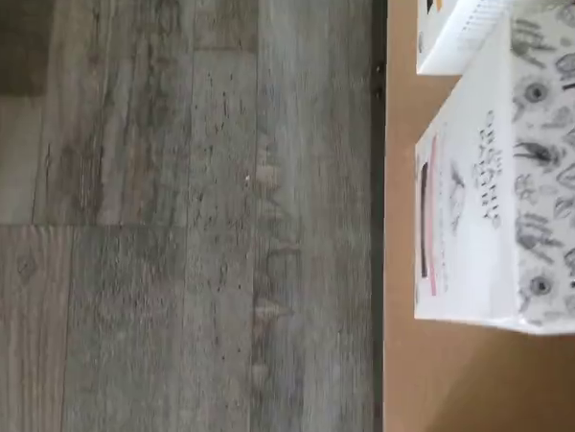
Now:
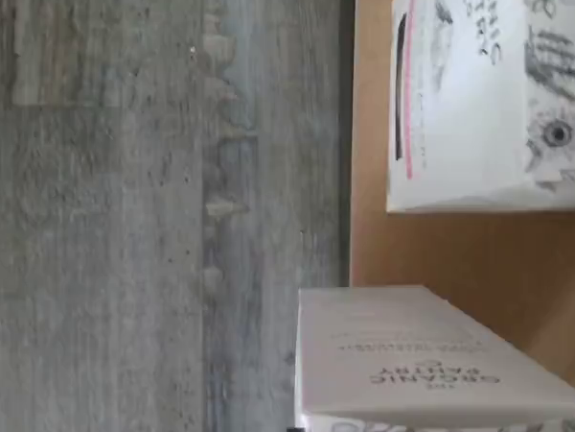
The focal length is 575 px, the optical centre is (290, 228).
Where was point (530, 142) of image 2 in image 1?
[520, 291]
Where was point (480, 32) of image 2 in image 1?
[484, 202]
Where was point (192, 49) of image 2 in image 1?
[247, 177]
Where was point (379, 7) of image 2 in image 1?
[405, 150]
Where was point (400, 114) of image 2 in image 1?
[424, 242]
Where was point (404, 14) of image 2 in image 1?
[426, 163]
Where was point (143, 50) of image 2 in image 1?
[206, 179]
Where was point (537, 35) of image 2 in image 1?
[524, 215]
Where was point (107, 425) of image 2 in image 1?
out of view
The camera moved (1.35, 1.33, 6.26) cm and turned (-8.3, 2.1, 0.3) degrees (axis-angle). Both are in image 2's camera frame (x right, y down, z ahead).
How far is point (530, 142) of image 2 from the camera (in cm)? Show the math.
Same point in image 1: (520, 291)
Lens distortion: small
With the camera's turn undone = (520, 291) rotated by (8.3, -2.1, -0.3) degrees = (495, 206)
Parallax in y = 206 - 142 = 64 px
Pixels from centre = 206 - 228 = -22 px
Depth = (focal length * move down - pixels from centre * move ahead) / parallax = (575 * 1.33 - (-22) * 6.26) / 64 = (764.75 - (-137.72)) / 64 = 902.47 / 64 = 14.1 cm
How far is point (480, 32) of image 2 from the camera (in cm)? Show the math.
Same point in image 1: (484, 202)
Lens distortion: small
With the camera's turn undone = (484, 202) rotated by (8.3, -2.1, -0.3) degrees = (464, 117)
Parallax in y = 117 - 32 = 85 px
Pixels from centre = 117 - 228 = -111 px
Depth = (focal length * move down - pixels from centre * move ahead) / parallax = (575 * 1.33 - (-111) * 6.26) / 85 = (764.75 - (-694.86)) / 85 = 1459.61 / 85 = 17.2 cm
